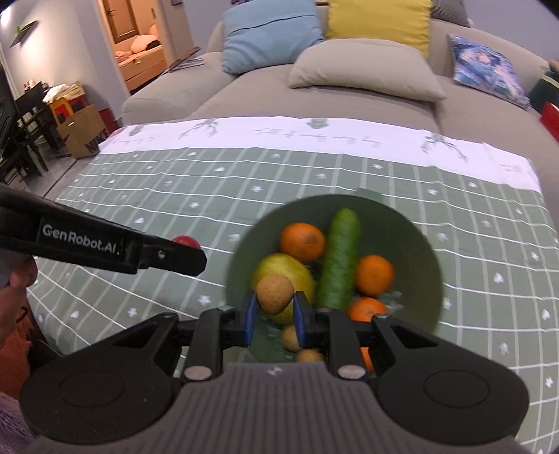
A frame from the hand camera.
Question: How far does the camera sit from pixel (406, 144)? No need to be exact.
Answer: 46 cm.

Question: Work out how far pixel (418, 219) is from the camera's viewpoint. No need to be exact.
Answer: 34 cm.

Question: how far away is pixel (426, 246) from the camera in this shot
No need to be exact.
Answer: 22 cm.

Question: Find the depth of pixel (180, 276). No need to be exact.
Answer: 33 cm.

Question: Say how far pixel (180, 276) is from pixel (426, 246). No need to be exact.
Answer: 30 cm.

